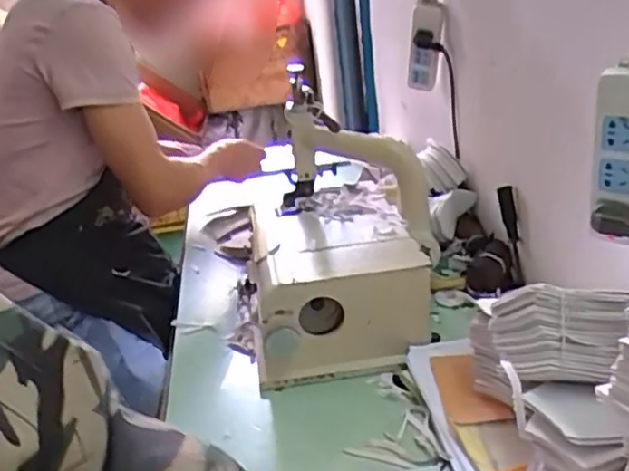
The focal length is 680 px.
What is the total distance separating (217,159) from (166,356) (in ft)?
1.25

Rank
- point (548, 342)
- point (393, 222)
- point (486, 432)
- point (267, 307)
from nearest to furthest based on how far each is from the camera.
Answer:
point (548, 342), point (486, 432), point (267, 307), point (393, 222)

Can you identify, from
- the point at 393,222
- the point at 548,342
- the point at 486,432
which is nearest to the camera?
the point at 548,342

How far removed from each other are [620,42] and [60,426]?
29.01 inches

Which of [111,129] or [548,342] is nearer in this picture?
[548,342]

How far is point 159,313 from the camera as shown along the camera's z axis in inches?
41.84

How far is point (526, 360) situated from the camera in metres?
0.65

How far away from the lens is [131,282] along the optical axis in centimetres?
108.0

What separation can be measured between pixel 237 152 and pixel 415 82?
35.4 centimetres

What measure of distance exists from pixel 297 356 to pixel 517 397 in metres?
0.32

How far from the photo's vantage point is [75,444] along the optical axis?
0.33 m

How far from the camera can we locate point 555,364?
2.081 feet

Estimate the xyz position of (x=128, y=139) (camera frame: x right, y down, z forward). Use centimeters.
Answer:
(-27.7, -14.4, 100.4)

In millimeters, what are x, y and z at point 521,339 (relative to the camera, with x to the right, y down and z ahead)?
(201, 101, 656)

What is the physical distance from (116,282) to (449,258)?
1.768ft

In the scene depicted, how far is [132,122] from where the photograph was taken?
992mm

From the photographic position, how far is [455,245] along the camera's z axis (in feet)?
3.76

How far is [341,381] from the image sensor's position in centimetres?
87.2

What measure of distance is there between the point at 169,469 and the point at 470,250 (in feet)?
2.75

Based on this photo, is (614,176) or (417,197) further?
(417,197)

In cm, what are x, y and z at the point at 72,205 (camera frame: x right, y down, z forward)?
(-37.7, -4.7, 105.4)

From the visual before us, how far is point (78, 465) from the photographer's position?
1.060ft

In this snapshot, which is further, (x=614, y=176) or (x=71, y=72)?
(x=71, y=72)
